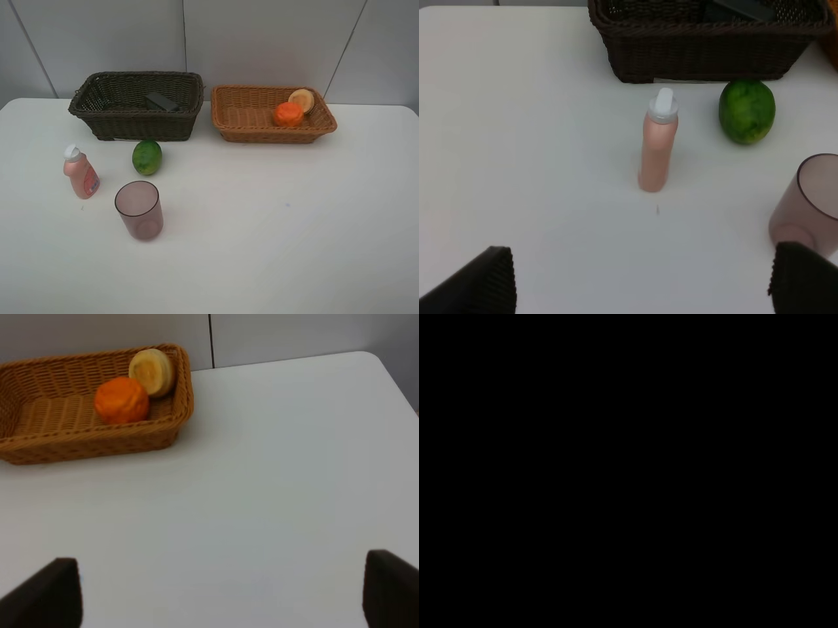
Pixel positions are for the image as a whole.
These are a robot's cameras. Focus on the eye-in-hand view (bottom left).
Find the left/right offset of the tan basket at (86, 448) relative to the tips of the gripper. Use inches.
left 6.4 inches
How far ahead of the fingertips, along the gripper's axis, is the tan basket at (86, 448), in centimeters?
39.4 centimeters
